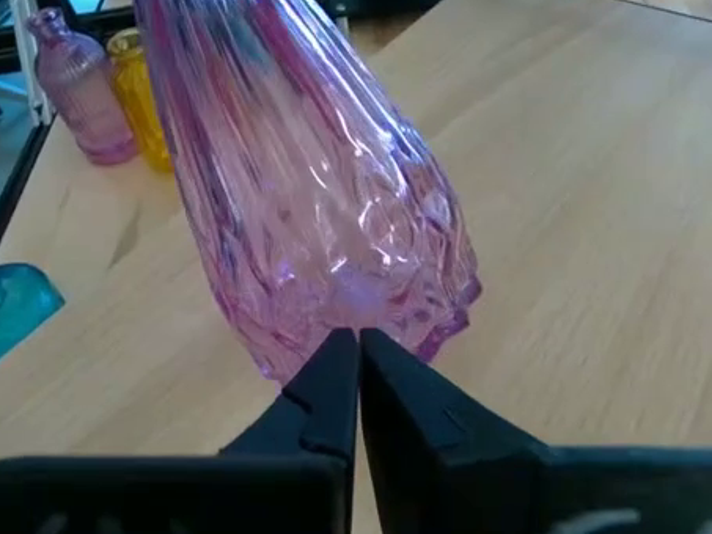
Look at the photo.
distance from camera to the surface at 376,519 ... 14.2 centimetres.
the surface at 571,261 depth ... 18.3 centimetres.
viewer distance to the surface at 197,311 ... 18.3 centimetres.
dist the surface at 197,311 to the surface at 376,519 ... 9.3 centimetres.
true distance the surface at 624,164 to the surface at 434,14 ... 13.6 centimetres.
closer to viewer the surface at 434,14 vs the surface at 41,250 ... The surface at 434,14.
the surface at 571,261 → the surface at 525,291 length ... 2.0 centimetres.
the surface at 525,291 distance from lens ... 17.8 centimetres.
